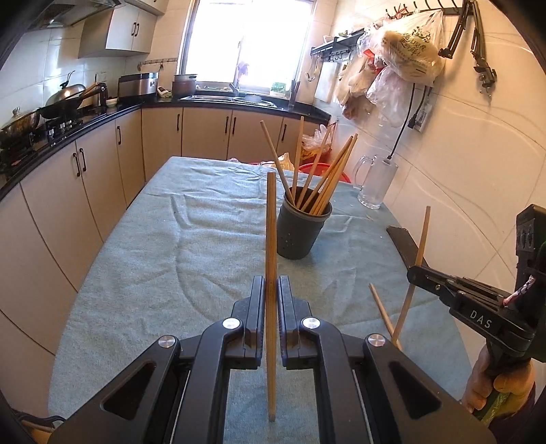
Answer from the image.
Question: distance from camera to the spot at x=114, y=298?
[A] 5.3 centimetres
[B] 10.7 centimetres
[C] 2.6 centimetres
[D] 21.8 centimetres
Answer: D

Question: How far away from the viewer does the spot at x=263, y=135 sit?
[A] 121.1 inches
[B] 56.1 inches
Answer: B

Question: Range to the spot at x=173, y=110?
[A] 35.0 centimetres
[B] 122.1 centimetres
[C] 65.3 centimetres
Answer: B

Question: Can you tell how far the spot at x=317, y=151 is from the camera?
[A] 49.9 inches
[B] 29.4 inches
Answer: A

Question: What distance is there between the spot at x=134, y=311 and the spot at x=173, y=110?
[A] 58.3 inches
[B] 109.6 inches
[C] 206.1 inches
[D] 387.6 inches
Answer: A

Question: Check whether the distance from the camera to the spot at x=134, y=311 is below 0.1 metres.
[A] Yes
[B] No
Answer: B

